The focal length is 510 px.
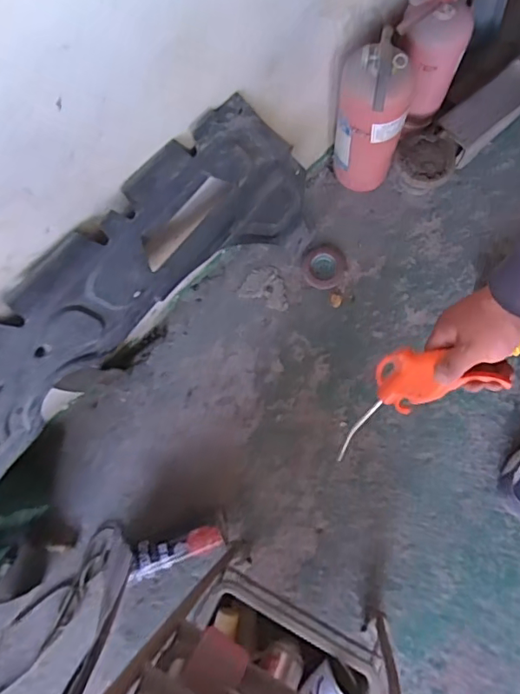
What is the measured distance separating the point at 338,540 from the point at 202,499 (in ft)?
0.855

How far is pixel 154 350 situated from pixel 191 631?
1.789 feet

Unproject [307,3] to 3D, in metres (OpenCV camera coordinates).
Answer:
(0.061, -0.477, 0.597)

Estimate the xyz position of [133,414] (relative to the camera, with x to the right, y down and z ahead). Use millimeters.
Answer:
(-233, 98, 1131)

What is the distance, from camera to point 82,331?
76.7 centimetres

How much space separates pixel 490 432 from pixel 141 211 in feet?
2.585

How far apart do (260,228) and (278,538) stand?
564mm

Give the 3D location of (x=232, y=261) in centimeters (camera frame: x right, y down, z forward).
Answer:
(-5.5, -20.5, 112.8)

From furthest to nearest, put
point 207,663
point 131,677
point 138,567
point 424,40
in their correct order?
point 138,567
point 424,40
point 207,663
point 131,677

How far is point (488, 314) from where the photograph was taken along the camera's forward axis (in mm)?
466

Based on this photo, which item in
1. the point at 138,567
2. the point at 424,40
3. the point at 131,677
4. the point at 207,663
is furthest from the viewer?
the point at 138,567

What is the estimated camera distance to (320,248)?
1.103 meters

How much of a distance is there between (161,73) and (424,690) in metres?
1.057

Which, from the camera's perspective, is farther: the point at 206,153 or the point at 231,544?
the point at 231,544

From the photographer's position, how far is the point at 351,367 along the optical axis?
108.4cm

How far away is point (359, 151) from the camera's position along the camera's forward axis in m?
0.909

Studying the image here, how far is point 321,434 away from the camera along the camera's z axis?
1.078 meters

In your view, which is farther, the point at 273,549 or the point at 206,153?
the point at 273,549

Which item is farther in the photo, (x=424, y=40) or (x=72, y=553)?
(x=72, y=553)

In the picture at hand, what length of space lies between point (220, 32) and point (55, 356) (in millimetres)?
481

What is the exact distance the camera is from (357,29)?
2.403 feet

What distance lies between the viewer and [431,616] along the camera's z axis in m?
1.030

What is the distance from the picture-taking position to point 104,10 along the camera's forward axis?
0.408 metres
